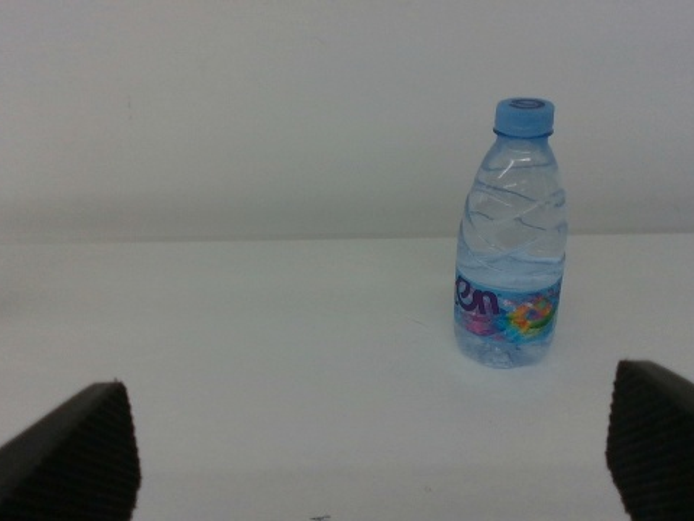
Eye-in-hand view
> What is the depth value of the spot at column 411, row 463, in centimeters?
The distance between the lens and the spot at column 411, row 463 is 35.6 centimeters.
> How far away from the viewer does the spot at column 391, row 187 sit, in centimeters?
The camera sees the spot at column 391, row 187 at a depth of 64.5 centimeters.
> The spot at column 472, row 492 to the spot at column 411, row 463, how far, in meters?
A straight line from the spot at column 472, row 492 to the spot at column 411, row 463 would be 0.036 meters long.
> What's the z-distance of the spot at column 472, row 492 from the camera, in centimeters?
The estimated depth of the spot at column 472, row 492 from the camera is 33.7 centimeters.
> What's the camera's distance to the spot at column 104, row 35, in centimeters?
The distance from the camera to the spot at column 104, row 35 is 57.1 centimeters.
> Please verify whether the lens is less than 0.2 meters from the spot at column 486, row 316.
No
